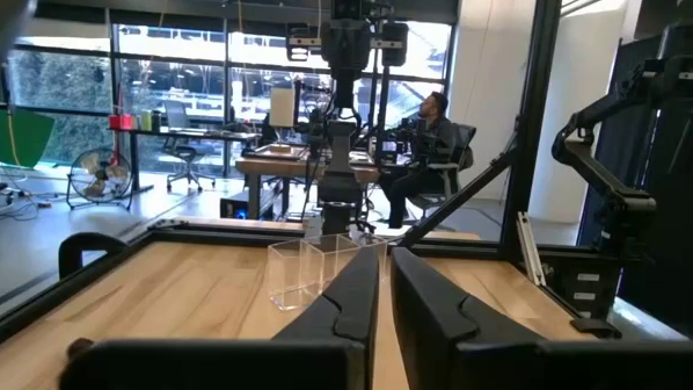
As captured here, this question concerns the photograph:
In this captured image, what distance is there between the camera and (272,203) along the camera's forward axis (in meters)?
2.784

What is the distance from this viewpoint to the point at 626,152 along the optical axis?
261.7 cm

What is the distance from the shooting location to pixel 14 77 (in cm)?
405.1

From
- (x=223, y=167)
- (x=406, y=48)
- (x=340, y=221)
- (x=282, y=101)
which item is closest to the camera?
(x=406, y=48)

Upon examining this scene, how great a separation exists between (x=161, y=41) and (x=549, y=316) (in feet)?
15.221

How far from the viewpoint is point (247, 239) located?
0.761 meters

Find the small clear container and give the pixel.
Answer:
(308, 271)

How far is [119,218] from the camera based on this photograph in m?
3.435

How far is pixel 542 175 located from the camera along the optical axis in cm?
453.8

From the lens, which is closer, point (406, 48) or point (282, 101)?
point (406, 48)

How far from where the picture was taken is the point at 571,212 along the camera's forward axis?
165.68 inches

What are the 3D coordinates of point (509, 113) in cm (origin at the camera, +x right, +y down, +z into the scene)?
(197.4, -99.0, 452.7)

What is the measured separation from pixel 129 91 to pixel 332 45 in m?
4.447

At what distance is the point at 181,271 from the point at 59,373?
0.834 feet

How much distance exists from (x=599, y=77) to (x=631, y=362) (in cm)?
475.9

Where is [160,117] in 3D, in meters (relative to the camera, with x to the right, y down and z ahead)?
(-1.966, -0.814, 3.987)

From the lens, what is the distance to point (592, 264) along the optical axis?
775 mm
